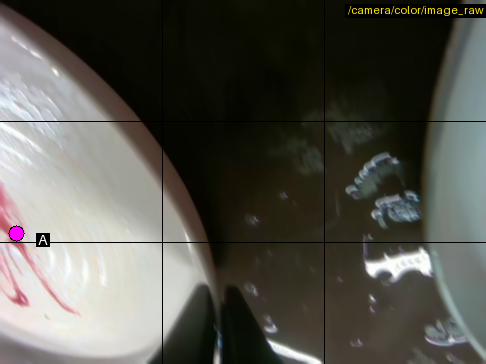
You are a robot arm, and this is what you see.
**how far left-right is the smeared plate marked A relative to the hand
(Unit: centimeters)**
7.1 cm to the left

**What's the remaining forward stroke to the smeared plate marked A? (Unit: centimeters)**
2.5 cm

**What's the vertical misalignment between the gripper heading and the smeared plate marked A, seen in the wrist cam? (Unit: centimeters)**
0.6 cm up

